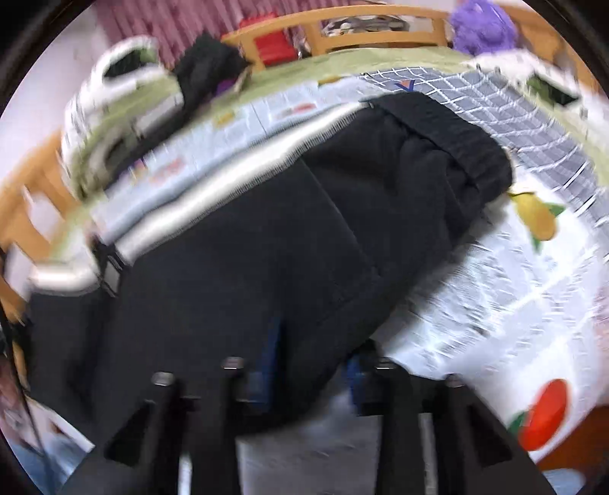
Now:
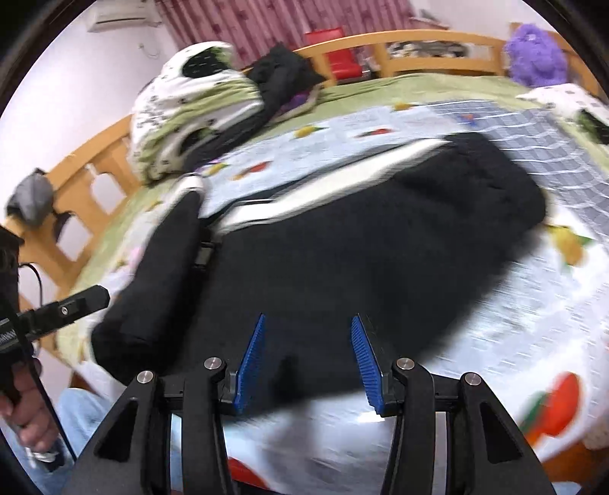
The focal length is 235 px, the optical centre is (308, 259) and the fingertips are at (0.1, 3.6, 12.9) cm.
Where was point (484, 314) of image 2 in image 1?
[436, 321]
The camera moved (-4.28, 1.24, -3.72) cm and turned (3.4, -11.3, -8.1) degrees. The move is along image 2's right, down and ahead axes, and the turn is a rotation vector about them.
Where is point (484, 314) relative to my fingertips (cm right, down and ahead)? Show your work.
Match in image 1: (436, 321)
Lens distortion: too large to triangulate
Depth ≈ 13.9 cm
Right of the camera ≈ 13.4 cm
Down from the camera ≈ 4.2 cm
From the fingertips = (right, down, depth) - fingertips = (13.4, 4.2, 13.9) - (0.1, 3.6, 12.9) = (13.3, 0.6, 1.0) cm
Between the fingers? no
